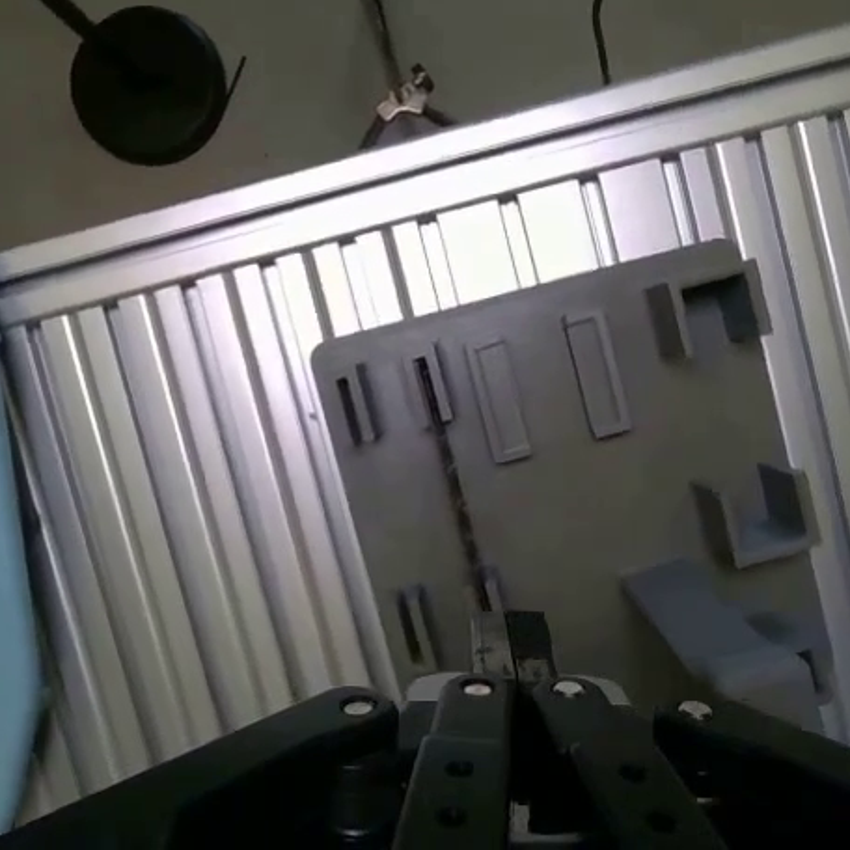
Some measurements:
What's the actual width across the grey fixture tray?
1: 485 mm
2: 309 mm
3: 197 mm
4: 762 mm
3
